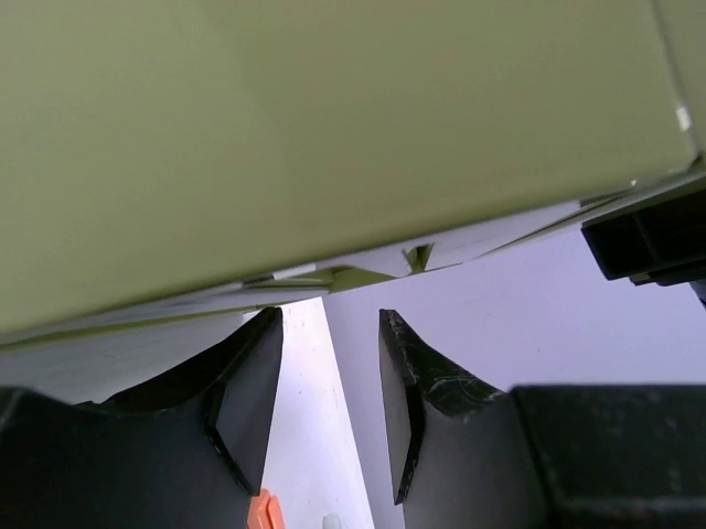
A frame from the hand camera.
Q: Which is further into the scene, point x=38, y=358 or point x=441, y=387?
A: point x=38, y=358
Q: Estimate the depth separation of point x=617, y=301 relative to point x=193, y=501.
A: 539 mm
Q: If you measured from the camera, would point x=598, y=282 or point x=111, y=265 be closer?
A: point x=111, y=265
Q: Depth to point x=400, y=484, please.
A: 88 mm
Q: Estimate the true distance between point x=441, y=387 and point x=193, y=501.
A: 47 mm
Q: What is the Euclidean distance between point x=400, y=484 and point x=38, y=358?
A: 141 mm
